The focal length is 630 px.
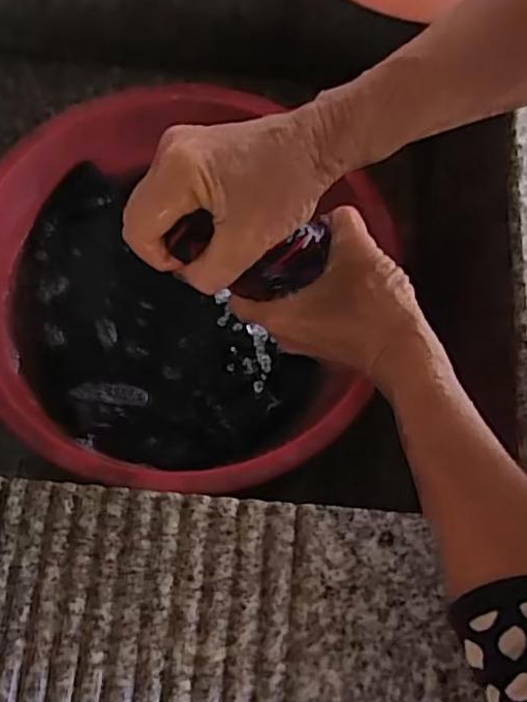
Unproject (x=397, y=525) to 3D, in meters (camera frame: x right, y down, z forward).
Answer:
(0.085, 0.122, 0.432)

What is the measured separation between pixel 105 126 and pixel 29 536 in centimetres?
37.4

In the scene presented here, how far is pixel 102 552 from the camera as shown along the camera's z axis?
0.421m

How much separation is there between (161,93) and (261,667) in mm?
483

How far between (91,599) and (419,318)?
11.04 inches

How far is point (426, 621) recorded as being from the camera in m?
0.407

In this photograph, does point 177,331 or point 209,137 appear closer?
point 209,137

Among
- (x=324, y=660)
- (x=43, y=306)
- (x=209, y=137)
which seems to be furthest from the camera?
(x=43, y=306)

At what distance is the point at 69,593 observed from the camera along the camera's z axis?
0.408 meters

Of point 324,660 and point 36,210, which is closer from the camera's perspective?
point 324,660

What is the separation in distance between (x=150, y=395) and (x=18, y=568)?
0.657ft

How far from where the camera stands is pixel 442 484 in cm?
29.5

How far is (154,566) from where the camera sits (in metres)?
0.419

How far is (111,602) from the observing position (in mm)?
407

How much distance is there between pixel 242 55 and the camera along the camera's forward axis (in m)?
0.753

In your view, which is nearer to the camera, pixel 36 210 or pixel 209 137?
pixel 209 137

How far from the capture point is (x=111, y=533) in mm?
427

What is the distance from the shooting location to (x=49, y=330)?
1.856 ft

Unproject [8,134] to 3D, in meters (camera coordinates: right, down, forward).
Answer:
(-0.295, -0.240, 0.704)

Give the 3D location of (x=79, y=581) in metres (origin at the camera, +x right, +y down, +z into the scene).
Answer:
(-0.132, 0.165, 0.412)

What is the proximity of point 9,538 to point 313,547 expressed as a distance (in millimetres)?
218

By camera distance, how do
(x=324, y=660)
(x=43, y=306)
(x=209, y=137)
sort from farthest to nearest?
(x=43, y=306) → (x=324, y=660) → (x=209, y=137)

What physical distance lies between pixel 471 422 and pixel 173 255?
6.47 inches
